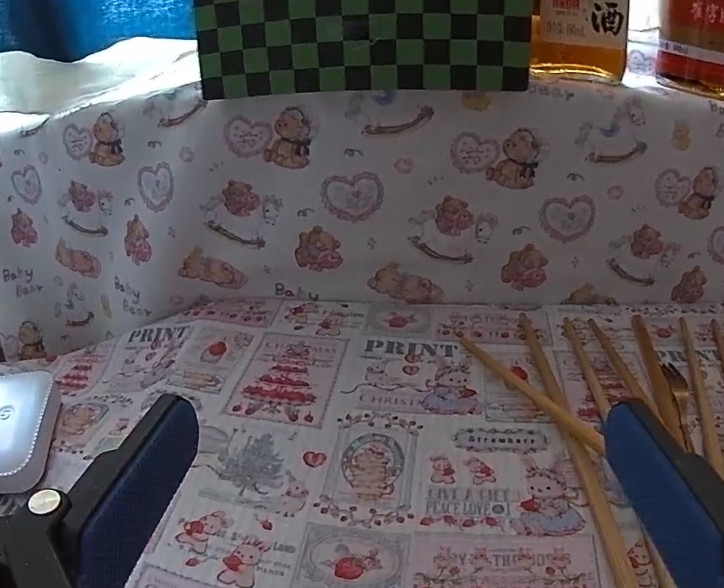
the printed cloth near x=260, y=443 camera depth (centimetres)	22
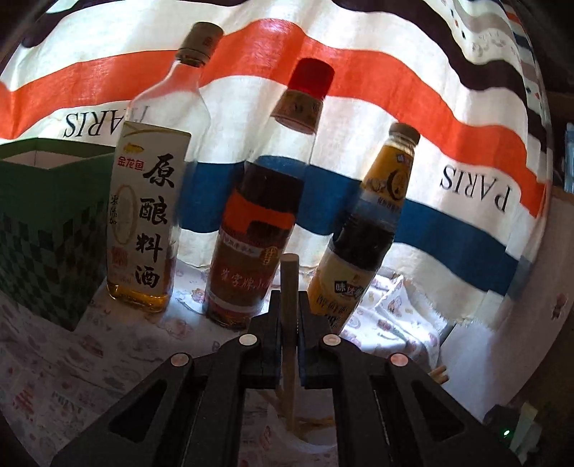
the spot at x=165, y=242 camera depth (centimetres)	15
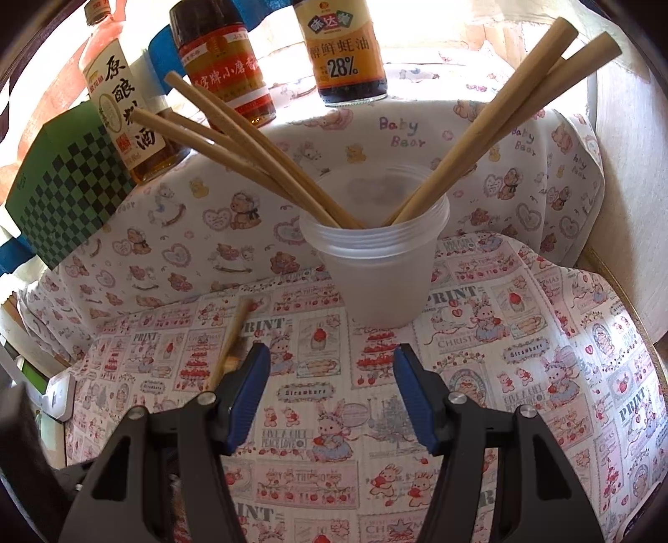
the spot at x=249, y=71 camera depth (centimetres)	15
